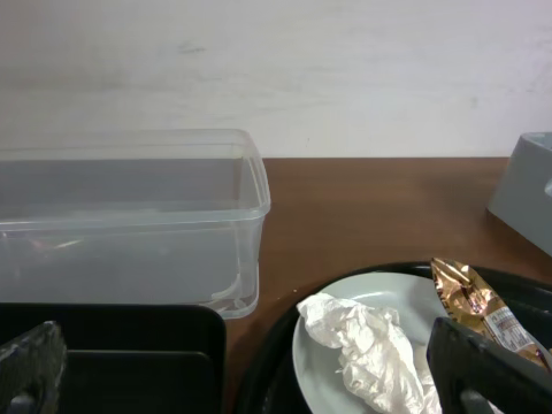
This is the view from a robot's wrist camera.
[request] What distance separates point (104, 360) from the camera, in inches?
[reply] 10.7 inches
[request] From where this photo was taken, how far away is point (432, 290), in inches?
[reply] 13.3 inches
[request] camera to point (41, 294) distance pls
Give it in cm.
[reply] 28.8 centimetres
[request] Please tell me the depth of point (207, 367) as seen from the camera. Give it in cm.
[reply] 27.6 centimetres
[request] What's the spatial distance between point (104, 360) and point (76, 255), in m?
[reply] 0.082 metres
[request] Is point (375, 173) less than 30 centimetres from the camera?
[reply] No
